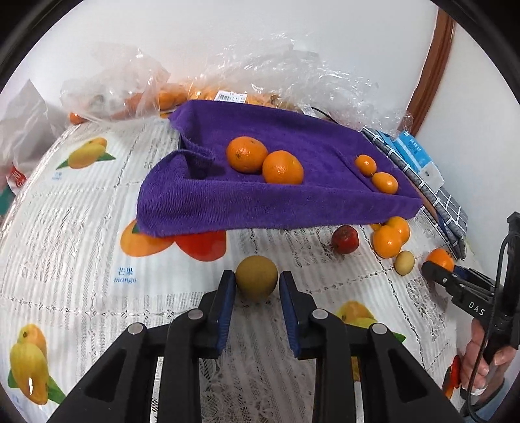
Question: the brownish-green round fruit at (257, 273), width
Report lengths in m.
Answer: From the image, the width of the brownish-green round fruit at (257, 273) is estimated at 0.024 m.

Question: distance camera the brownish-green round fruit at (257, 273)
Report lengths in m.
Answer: Measured from the camera, the brownish-green round fruit at (257, 273) is 0.110 m away.

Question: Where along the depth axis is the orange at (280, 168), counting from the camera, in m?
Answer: Measured from the camera, the orange at (280, 168) is 0.169 m away.

